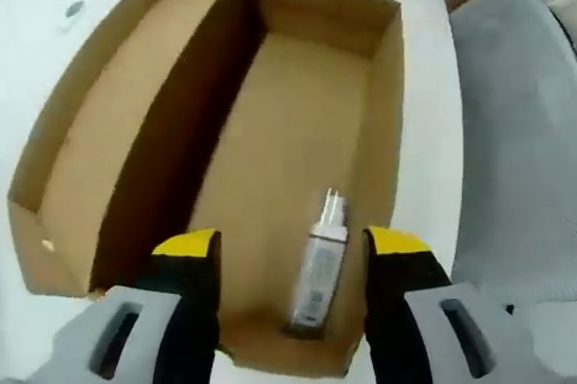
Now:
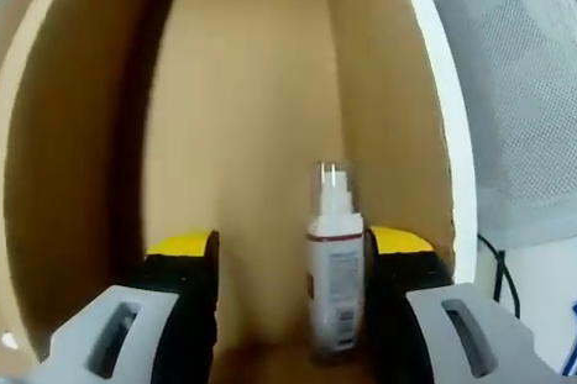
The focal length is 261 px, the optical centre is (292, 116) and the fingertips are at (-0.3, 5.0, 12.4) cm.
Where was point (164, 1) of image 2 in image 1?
[249, 54]
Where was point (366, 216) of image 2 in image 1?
[351, 232]
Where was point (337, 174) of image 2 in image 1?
[338, 198]
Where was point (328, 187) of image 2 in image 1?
[329, 205]
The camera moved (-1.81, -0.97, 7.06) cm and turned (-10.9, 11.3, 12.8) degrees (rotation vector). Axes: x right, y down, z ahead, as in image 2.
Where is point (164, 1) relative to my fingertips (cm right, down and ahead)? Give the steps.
Match in image 1: (249, 54)
Lens distortion: too large to triangulate
Depth by eye: about 16.8 cm
Right of the camera: about -9.7 cm
Down from the camera: about -8.7 cm
Offset = (right, down, depth) - fingertips = (-9.7, -8.7, 16.8) - (-0.3, 5.0, 12.4) = (-9.4, -13.7, 4.4) cm
Between the fingers? no
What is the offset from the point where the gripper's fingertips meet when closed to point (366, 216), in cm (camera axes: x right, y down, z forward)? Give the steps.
Match in image 1: (351, 232)
Lens distortion: significant, but it mostly cancels in the depth
Without the rotation = (351, 232) rotated by (10.9, -11.3, -12.8) degrees = (314, 165)
Shift in x = 314 - 366 = -52 px
Pixels from centre = 314 - 292 = 22 px
Depth = (focal length * move right - pixels from centre * move ahead) / shift = (261 * (-1.81) - 22 * 7.06) / (-52) = (-472.41 - 155.32) / (-52) = -627.73 / (-52) = 12.1 cm
Right of the camera: about 3.7 cm
Down from the camera: about 5.1 cm
Offset = (right, down, depth) - fingertips = (3.7, 5.1, 12.1) - (-0.3, 5.0, 12.4) = (4.0, 0.1, -0.3) cm
Between the fingers? maybe
